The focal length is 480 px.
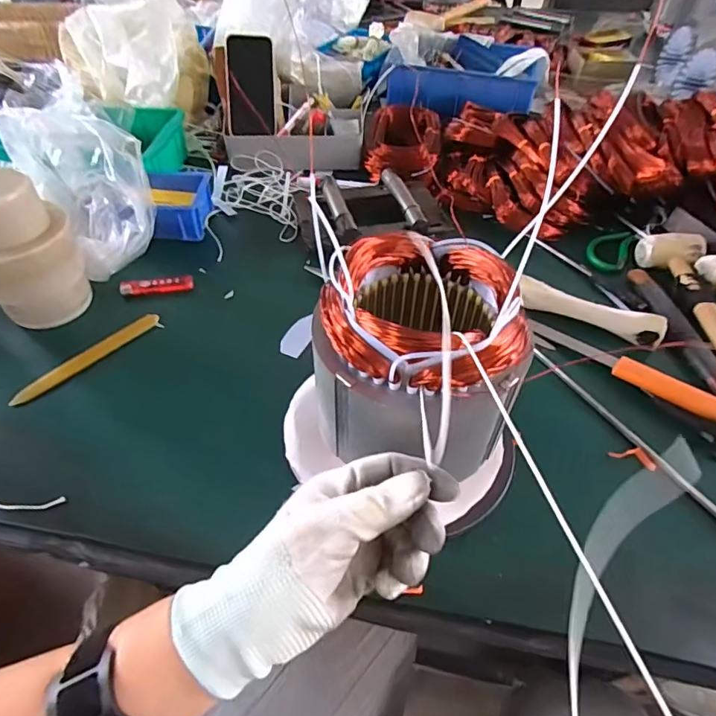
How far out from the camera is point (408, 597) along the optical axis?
356 mm

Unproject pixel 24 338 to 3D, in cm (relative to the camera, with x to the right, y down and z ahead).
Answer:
(-38.4, -2.2, 55.5)

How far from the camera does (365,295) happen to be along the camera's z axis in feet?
1.236

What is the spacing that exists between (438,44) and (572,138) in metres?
0.468

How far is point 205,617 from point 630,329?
0.509 meters

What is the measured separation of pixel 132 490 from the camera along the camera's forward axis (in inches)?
17.44

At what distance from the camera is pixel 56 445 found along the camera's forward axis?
0.455m

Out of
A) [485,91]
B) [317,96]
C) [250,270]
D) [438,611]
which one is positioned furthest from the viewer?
[485,91]

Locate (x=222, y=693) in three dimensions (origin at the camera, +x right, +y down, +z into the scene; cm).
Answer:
(-7.2, 17.7, 25.2)

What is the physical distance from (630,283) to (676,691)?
2.452 ft

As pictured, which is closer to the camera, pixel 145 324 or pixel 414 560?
pixel 414 560

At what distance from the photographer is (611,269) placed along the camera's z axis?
2.128 ft

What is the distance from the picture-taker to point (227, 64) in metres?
0.760

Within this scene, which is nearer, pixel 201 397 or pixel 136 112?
pixel 201 397

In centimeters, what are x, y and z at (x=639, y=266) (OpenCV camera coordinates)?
(37.7, -12.3, 64.9)

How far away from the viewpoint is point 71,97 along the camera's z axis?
68.6 centimetres

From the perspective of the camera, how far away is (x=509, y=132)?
30.37 inches

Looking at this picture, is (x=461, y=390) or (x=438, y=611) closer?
(x=461, y=390)

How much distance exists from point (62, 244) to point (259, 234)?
25.1cm

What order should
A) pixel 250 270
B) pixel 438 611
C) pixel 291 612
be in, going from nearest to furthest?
pixel 291 612, pixel 438 611, pixel 250 270

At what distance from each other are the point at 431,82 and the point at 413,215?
0.500m

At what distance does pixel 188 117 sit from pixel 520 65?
668 mm

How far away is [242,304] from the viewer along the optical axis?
23.60 inches
